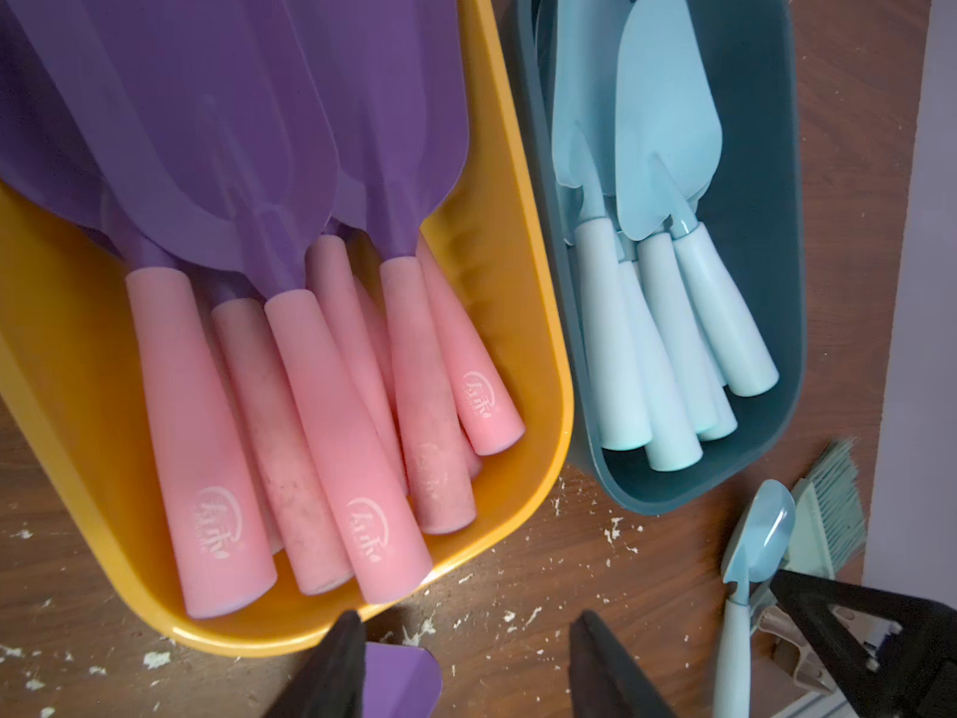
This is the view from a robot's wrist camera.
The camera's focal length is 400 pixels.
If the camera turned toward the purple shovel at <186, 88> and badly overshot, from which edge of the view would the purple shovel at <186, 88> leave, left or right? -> right
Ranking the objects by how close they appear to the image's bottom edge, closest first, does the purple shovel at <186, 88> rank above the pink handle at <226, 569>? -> no
